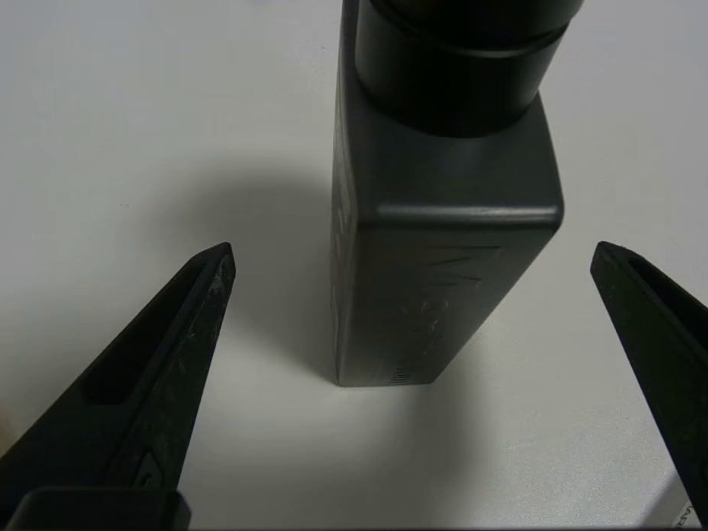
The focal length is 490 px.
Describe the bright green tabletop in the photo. The surface is not bright green; it is a plain whitish-grey.
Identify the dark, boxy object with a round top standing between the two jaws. It looks like a dark rectangular bottle with a round black cap or neck.
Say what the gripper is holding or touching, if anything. Nothing; its jaws are open
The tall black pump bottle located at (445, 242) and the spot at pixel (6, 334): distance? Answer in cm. approx. 16.1 centimeters
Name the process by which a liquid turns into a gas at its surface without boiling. Evaporation
